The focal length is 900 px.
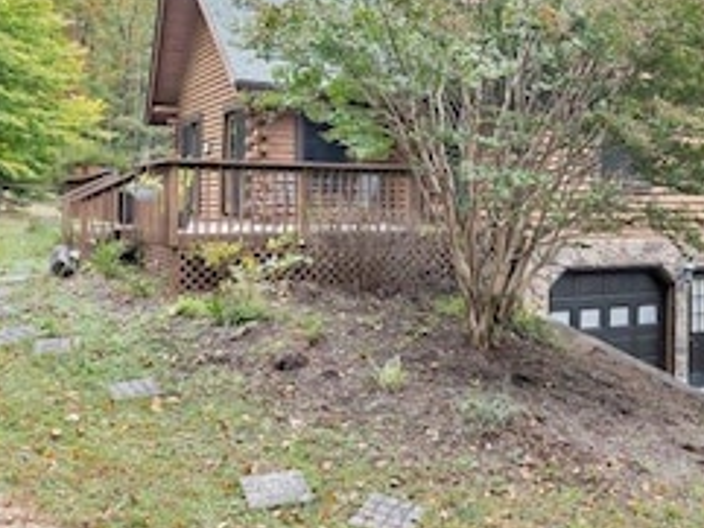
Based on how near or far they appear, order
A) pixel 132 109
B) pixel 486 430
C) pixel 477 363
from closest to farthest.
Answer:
pixel 486 430
pixel 477 363
pixel 132 109

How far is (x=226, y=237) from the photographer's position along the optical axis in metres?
9.50

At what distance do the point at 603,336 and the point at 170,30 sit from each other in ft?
30.8

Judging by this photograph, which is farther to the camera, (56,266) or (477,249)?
(56,266)

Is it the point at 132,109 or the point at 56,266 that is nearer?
the point at 56,266

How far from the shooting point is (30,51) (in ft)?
76.0

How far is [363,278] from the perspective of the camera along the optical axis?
969 centimetres

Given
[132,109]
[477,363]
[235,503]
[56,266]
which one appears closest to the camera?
[235,503]

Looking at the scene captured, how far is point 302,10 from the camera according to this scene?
7.54m

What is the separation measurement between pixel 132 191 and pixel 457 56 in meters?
4.60

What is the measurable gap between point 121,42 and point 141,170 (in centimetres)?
2354

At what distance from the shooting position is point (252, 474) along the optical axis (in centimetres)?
582

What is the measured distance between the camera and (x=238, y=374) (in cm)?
730

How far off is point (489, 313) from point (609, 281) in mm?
5103

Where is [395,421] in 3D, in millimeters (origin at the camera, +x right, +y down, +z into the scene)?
(350, 1109, 6566)

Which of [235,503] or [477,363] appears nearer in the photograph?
[235,503]

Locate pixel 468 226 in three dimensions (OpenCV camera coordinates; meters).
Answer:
(1.06, -0.34, 7.90)

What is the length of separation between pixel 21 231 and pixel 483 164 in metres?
11.9

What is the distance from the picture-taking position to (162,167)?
9.72 metres

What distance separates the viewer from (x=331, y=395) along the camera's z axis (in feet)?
22.8

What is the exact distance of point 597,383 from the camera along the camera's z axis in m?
8.15

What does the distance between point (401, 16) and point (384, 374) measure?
113 inches

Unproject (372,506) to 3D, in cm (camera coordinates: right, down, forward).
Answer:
(16, 140, 546)
